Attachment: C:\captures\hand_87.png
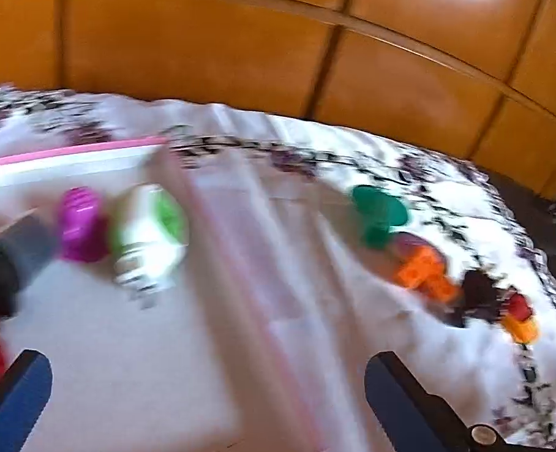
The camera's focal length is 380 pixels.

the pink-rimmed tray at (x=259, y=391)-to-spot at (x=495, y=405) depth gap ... 2in
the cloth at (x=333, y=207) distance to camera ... 16in
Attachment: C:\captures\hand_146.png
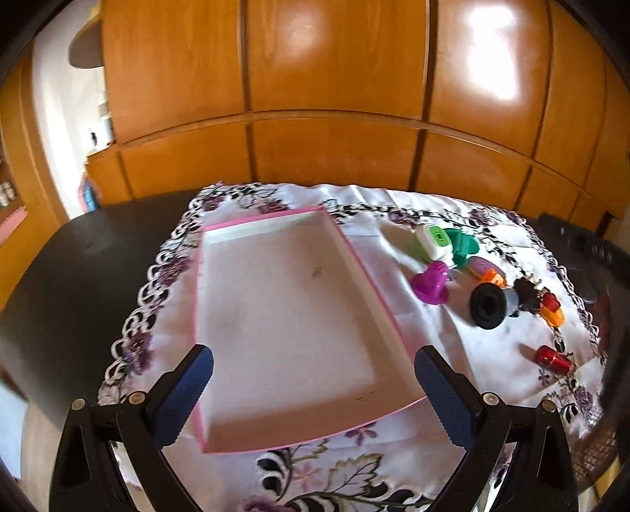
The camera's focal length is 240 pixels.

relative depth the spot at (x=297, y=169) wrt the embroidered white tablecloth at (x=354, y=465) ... 14in
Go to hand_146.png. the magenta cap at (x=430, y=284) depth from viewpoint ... 11in
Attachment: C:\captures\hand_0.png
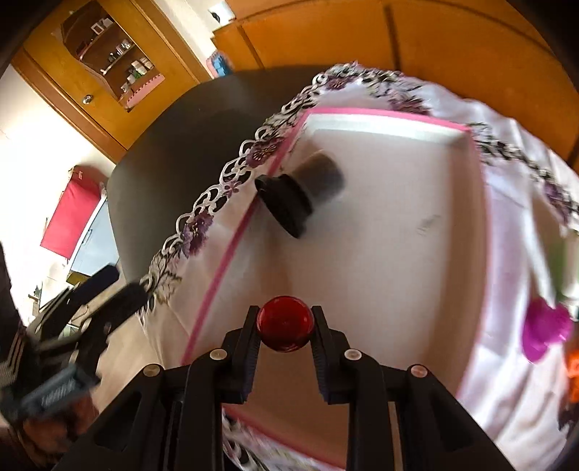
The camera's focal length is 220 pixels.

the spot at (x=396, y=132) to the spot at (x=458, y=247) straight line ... 5in
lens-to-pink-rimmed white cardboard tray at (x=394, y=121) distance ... 7in
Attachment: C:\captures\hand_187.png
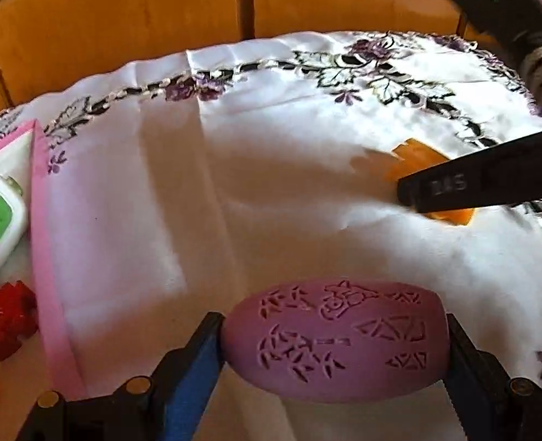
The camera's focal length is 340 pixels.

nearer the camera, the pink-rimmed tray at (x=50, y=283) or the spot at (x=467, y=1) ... the spot at (x=467, y=1)
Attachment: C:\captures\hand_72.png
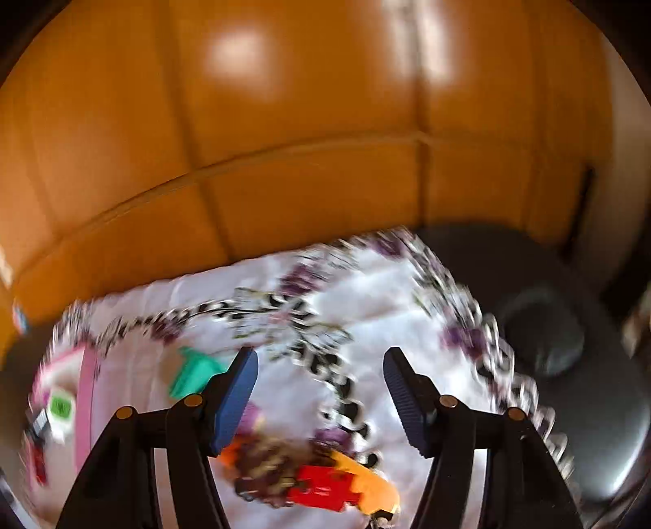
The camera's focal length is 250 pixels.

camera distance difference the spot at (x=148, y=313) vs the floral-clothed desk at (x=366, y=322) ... 2in
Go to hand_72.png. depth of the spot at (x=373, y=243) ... 15in
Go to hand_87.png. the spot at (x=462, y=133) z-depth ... 27in
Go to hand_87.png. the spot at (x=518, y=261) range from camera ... 19in
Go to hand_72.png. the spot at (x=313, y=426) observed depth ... 8in
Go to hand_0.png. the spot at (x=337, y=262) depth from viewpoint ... 7in
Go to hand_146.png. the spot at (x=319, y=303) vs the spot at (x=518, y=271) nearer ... the spot at (x=319, y=303)
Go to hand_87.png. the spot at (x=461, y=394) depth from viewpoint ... 11in
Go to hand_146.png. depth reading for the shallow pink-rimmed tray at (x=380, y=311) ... 9in
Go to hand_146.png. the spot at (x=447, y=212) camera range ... 17in
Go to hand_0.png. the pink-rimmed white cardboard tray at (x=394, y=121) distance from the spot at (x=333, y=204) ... 5in
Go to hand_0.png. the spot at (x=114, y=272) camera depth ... 7in
